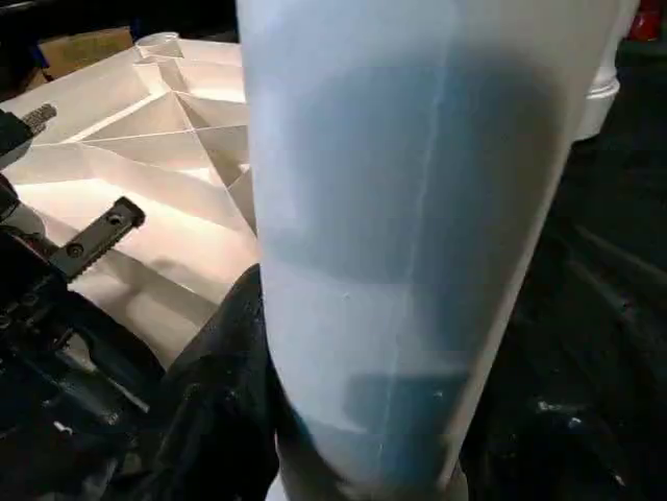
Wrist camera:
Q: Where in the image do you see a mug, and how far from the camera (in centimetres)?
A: No mug in view, so I can't say.
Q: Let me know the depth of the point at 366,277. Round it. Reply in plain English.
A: As far as I can tell, the point at 366,277 is 5 cm from the camera.
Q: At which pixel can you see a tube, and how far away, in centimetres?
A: 417,209, 5 cm
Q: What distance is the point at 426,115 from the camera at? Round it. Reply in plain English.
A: From where the picture was taken, the point at 426,115 is about 4 cm away.
